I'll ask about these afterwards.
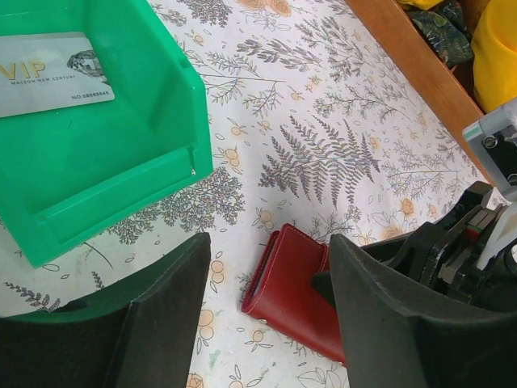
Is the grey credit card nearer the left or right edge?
left
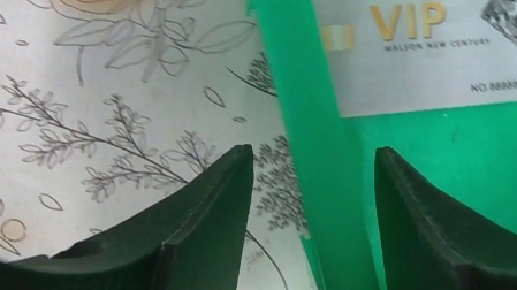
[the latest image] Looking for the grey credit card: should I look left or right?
right
